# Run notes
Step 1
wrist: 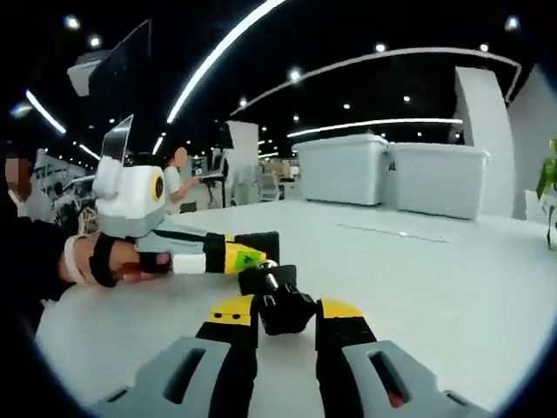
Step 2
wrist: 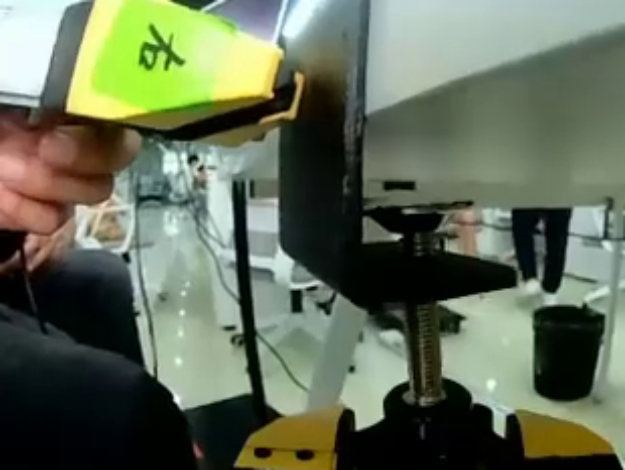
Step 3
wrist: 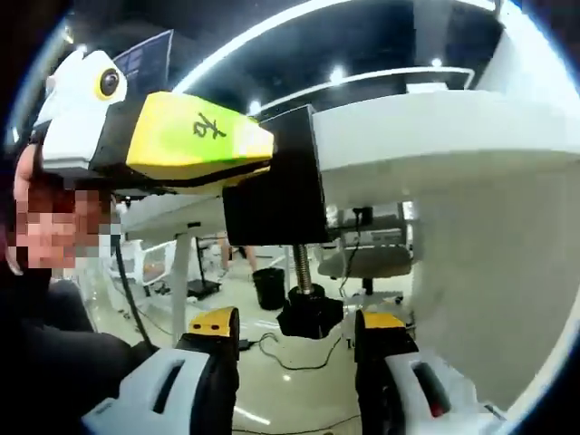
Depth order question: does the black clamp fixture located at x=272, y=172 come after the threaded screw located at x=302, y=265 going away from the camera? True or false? False
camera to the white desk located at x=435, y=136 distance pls Approximately 0.05 m
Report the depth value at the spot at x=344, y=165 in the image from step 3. Approximately 0.07 m
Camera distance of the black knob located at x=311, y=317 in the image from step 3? Approximately 0.09 m
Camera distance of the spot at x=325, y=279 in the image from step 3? Approximately 1.91 m
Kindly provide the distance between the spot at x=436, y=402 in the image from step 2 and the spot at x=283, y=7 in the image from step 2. Approximately 0.85 m
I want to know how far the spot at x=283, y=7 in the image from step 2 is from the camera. Approximately 0.77 m
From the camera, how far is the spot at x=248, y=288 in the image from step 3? Approximately 1.86 m
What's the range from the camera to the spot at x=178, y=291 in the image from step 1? Approximately 0.15 m
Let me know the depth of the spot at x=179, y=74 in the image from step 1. Approximately 2.08 m
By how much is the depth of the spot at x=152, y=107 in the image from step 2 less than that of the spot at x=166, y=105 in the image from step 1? 2.84 m
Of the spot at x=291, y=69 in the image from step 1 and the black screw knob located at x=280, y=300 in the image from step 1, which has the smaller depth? The black screw knob located at x=280, y=300 in the image from step 1
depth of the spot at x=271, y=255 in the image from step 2 Approximately 1.56 m
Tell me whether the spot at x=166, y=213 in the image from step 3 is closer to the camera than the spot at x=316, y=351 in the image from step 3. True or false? True
